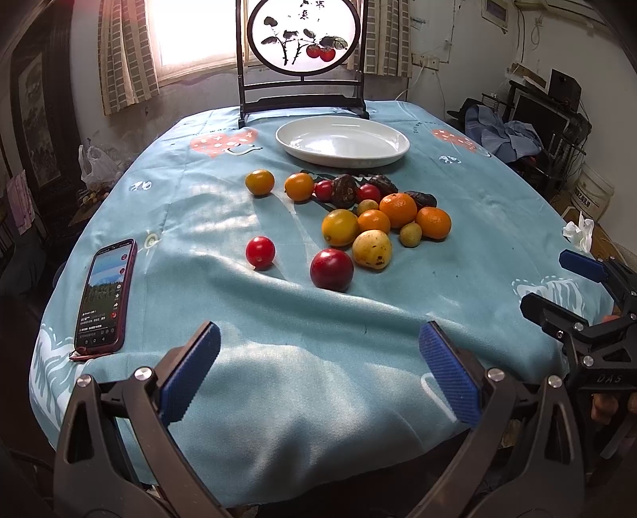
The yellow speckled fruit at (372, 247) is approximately 3.8 centimeters in width.
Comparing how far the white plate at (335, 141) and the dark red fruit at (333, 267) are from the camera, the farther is the white plate.
